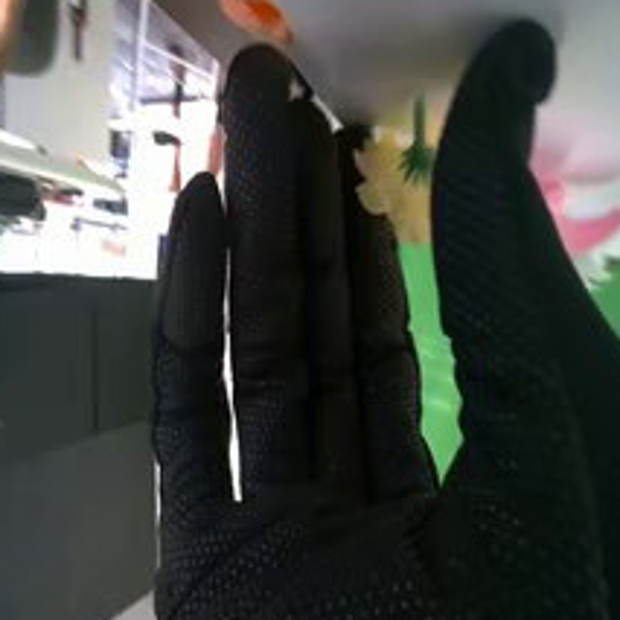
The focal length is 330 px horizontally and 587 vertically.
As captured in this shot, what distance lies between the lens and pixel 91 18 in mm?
1646

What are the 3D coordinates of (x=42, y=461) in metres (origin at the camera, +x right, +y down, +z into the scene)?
(-0.407, 0.129, 0.497)

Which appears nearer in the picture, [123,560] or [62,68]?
[123,560]

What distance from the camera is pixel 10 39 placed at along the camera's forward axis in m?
0.602

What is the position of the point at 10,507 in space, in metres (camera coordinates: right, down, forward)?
(-0.429, 0.159, 0.469)

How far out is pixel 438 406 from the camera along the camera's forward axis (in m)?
1.206

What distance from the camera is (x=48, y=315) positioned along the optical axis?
0.501 m

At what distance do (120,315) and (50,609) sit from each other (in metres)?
0.276

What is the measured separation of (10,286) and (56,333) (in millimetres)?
66

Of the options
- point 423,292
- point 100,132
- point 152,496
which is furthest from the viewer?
point 100,132

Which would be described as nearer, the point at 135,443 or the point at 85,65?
the point at 135,443

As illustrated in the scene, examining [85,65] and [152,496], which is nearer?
[152,496]

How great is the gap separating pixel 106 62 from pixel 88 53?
8.6 centimetres

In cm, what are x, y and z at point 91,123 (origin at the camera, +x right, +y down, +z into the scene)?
(-112.2, -53.9, 168.0)

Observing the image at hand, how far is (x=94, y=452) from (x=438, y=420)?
1066 mm

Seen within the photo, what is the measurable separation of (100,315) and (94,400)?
0.265 ft

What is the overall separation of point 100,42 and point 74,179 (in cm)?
158.9

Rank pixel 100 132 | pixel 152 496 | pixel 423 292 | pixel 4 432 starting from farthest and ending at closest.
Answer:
pixel 100 132
pixel 423 292
pixel 152 496
pixel 4 432

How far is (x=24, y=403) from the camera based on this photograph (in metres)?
0.480

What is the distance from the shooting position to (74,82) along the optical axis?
5.251 ft

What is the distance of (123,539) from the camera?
1.980 feet

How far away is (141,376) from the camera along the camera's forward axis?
0.623 metres

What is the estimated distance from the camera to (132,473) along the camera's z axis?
61.3 centimetres
